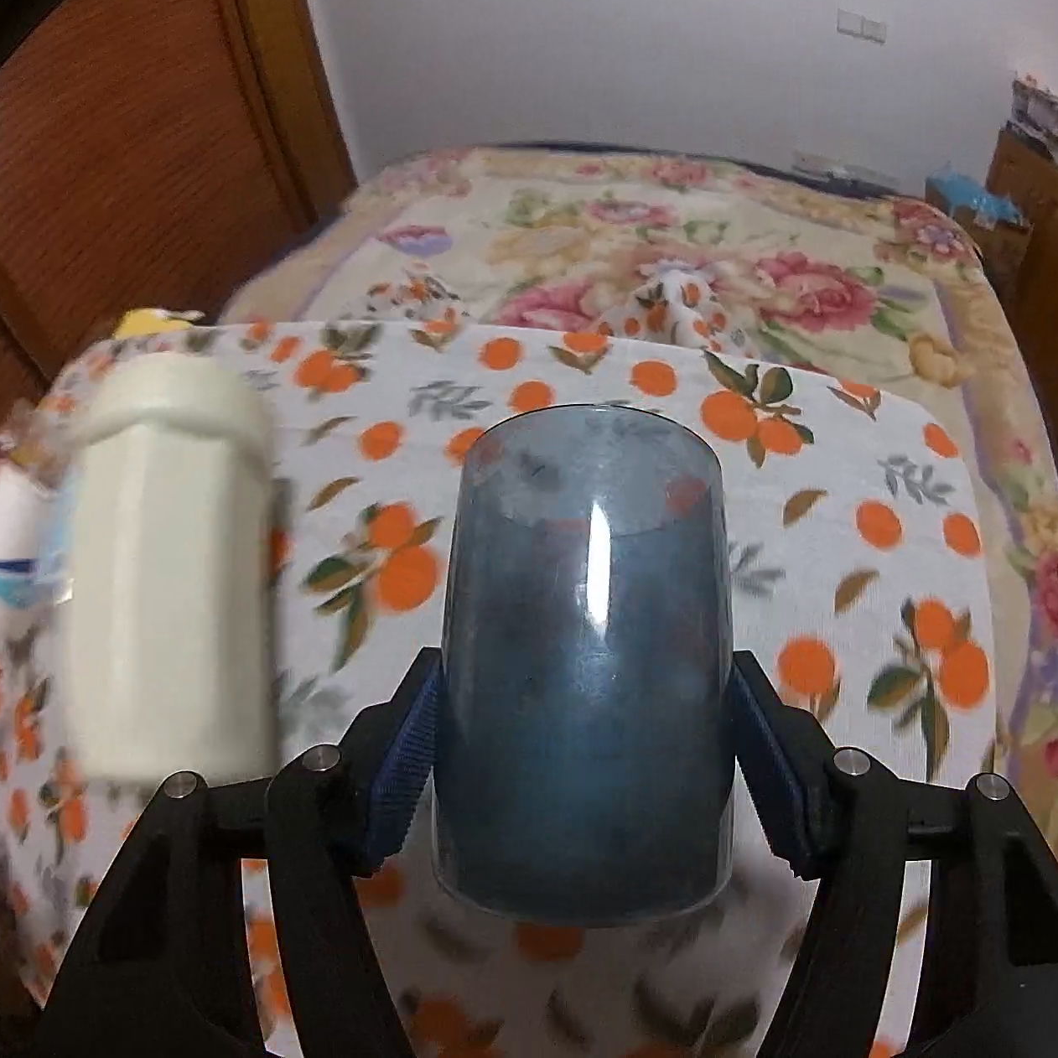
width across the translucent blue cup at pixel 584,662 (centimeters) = 5.8
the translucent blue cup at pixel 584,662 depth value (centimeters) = 8.7
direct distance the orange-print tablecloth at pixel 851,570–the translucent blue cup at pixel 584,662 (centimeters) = 12.5
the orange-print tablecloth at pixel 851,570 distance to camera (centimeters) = 16.8
